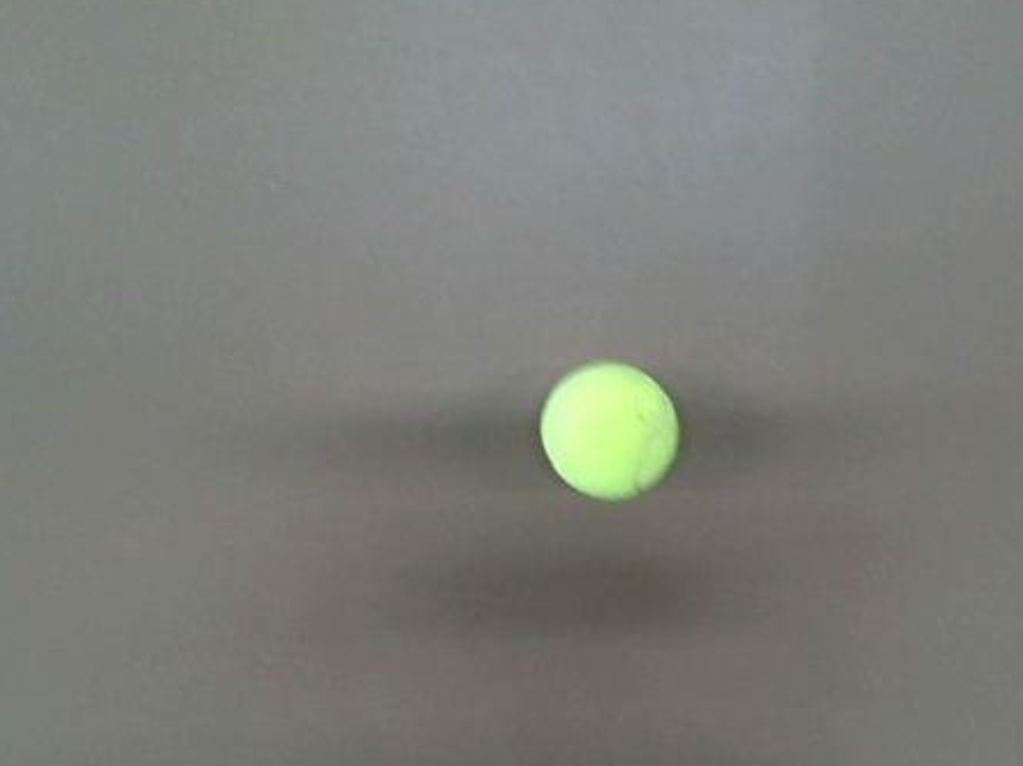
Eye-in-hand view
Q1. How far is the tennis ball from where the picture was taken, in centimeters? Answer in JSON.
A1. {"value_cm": 41.5}

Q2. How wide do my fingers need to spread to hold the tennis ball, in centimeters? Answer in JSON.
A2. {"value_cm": 6.6}

